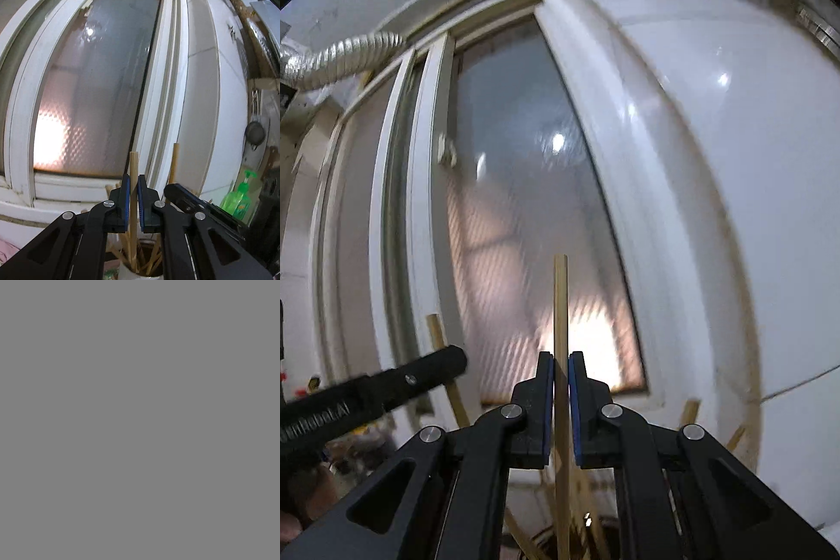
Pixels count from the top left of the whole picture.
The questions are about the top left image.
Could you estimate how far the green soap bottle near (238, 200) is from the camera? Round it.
28 cm
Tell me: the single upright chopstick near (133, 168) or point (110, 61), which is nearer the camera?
The single upright chopstick near (133, 168)
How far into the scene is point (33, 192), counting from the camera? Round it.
19 cm
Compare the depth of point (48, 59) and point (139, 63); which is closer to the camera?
Point (48, 59)
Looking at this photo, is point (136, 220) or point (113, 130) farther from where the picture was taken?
Point (113, 130)
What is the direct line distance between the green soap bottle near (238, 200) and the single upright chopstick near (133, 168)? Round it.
37 cm
